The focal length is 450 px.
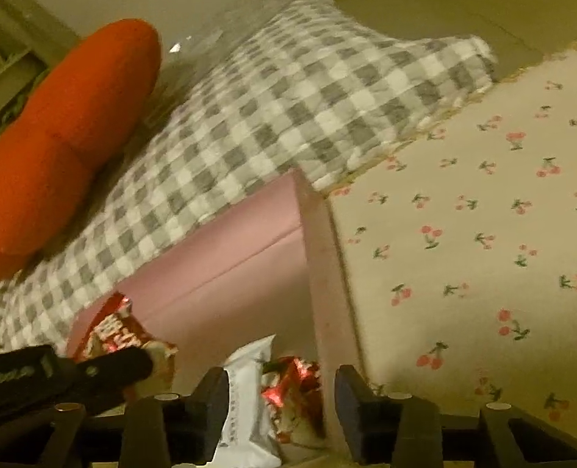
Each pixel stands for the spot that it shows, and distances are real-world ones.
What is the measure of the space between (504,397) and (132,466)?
0.535ft

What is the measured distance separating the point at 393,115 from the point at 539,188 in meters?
0.131

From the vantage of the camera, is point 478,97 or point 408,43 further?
point 408,43

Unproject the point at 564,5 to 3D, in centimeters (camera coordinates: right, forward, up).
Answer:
(67.8, 87.0, 57.7)

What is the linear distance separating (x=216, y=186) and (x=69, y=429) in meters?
0.292

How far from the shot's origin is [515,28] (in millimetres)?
927

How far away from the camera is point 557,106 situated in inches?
9.85

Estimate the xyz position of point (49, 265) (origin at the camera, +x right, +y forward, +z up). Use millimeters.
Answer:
(-251, 432, -30)

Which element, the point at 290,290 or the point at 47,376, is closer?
the point at 47,376

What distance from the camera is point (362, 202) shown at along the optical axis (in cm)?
30.9

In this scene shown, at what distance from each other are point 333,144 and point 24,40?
1.885 metres

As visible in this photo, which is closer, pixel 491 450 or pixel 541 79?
pixel 491 450

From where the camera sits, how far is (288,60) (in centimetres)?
37.0

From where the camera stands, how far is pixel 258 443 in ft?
0.676

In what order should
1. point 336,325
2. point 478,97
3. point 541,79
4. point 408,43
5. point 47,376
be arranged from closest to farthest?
point 47,376 < point 336,325 < point 541,79 < point 478,97 < point 408,43

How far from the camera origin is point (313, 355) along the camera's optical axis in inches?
9.86

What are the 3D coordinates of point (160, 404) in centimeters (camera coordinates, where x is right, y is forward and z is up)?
(-2.8, 9.0, -3.6)

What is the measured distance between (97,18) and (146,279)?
6.596 feet

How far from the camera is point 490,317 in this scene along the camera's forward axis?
20.0 centimetres

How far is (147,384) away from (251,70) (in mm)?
301

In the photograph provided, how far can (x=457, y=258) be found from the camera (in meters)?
0.233

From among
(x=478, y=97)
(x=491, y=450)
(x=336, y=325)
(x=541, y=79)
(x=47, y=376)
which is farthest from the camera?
(x=478, y=97)

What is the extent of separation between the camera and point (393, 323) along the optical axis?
23.3 centimetres
